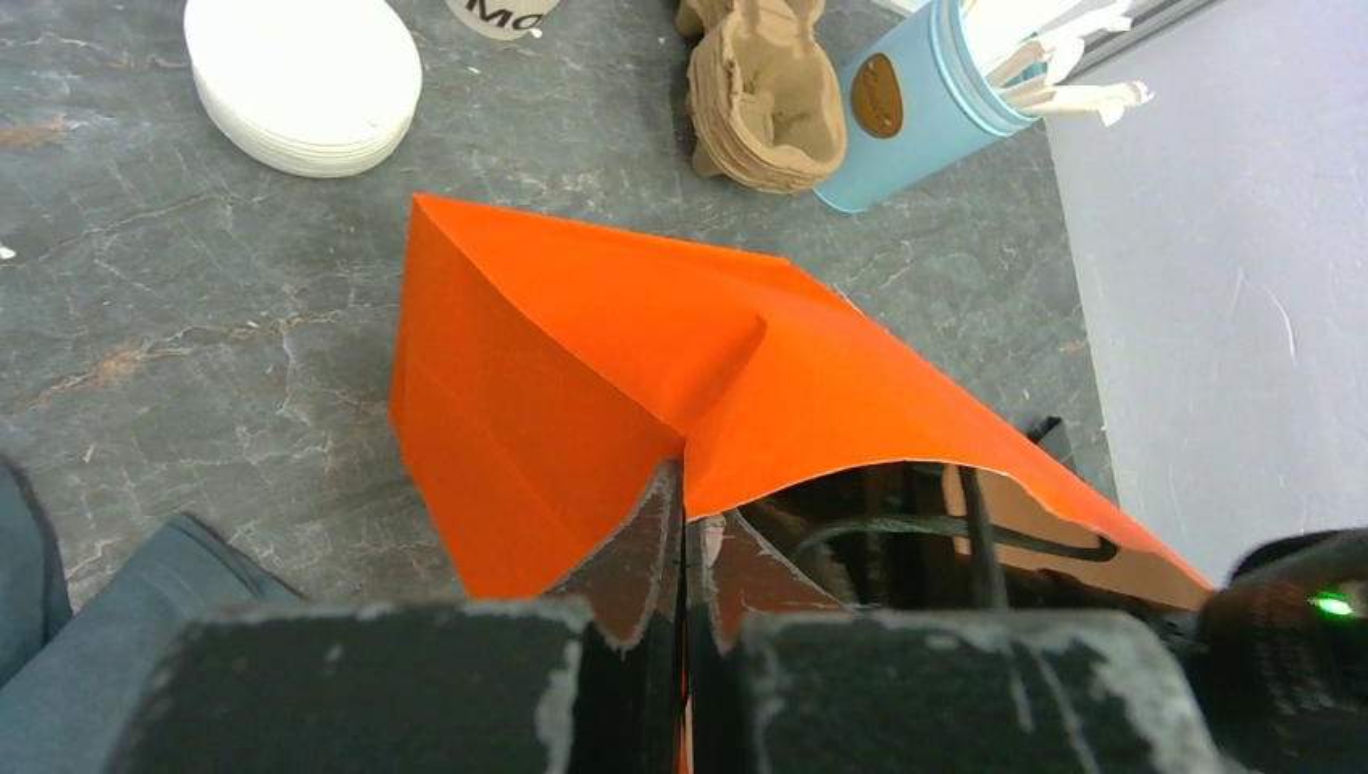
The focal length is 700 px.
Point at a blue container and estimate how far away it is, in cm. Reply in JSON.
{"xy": [928, 113], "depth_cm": 45.8}
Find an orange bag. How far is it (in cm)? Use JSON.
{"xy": [529, 339], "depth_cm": 18.4}
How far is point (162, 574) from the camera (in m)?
0.268
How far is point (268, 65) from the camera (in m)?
0.297
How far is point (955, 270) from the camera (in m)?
0.645
